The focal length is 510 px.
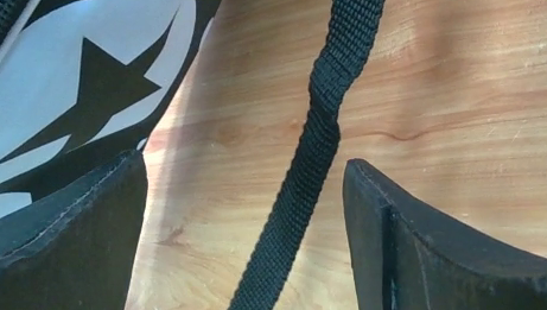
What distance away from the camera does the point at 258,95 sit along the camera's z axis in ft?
0.934

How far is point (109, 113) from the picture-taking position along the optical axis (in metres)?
0.199

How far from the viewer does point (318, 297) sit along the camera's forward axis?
0.803 ft

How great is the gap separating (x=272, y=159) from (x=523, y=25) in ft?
0.444

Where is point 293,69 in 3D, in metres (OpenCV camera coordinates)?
(0.011, -0.046, 0.271)

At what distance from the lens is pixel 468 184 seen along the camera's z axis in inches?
8.09

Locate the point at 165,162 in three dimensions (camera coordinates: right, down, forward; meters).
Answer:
(-0.070, 0.004, 0.330)

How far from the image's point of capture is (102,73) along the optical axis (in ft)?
0.554

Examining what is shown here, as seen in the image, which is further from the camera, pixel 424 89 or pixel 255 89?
pixel 255 89

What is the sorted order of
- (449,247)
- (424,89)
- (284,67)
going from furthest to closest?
(284,67), (424,89), (449,247)

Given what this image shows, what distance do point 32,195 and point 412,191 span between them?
0.503 feet

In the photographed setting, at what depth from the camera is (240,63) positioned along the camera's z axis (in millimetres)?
297

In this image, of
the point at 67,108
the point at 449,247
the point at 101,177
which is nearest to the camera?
the point at 449,247

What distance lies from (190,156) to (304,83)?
0.092 m

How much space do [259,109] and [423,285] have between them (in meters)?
0.215

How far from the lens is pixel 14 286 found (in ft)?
0.245

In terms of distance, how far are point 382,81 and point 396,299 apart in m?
0.159

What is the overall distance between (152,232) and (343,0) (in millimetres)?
228

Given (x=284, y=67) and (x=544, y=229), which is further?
(x=284, y=67)

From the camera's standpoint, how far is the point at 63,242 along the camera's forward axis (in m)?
0.091

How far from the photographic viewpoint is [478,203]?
0.202 metres

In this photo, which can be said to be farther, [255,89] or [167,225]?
[167,225]

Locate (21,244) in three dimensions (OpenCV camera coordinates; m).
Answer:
(-0.040, 0.014, 0.082)
